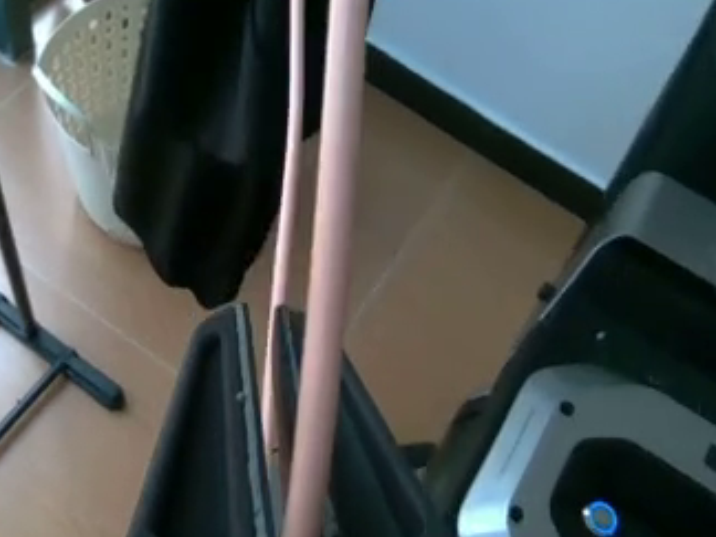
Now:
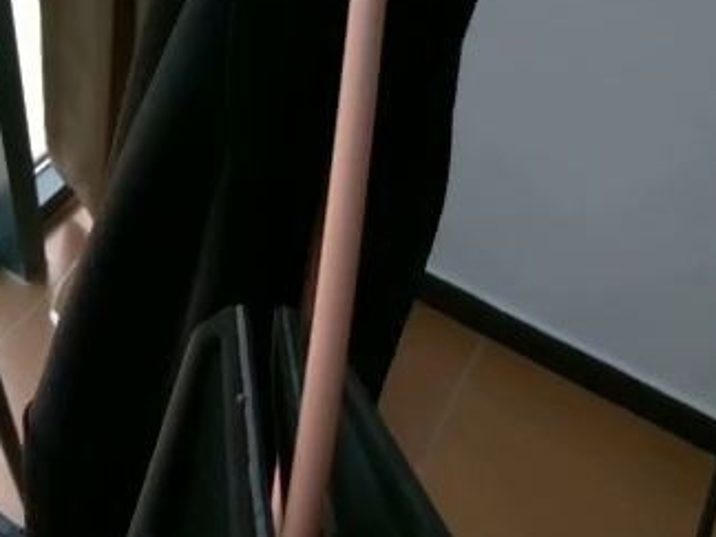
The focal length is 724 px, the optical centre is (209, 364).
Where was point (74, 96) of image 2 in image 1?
out of view
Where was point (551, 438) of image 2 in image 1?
[524, 252]
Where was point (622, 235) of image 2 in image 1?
[623, 36]
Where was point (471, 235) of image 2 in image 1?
[472, 35]
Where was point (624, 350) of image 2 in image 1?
[608, 167]
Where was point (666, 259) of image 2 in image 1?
[663, 65]
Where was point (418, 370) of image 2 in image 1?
[403, 176]
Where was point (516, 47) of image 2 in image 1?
out of view
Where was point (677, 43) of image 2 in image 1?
out of view
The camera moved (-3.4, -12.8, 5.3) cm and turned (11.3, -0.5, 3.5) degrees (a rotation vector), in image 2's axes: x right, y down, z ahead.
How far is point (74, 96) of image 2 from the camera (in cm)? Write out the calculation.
Same point in image 1: out of view, so can't triangulate
Estimated depth ≈ 137.2 cm
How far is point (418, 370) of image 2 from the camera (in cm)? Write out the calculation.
Same point in image 1: (403, 176)
Lens distortion: small
With the camera's turn undone = (403, 176) rotated by (-11.3, 0.5, -3.5) degrees = (396, 311)
Disparity in y = 311 − 370 = -59 px
Pixels from centre = 311 − 364 = -53 px
Depth = (focal length × move down − pixels from centre × move ahead) / disparity = (724 × (-12.8) − (-53) × 5.3) / (-59) = (-9267.2 − (-280.9)) / (-59) = -8986.3 / (-59) = 152.3 cm
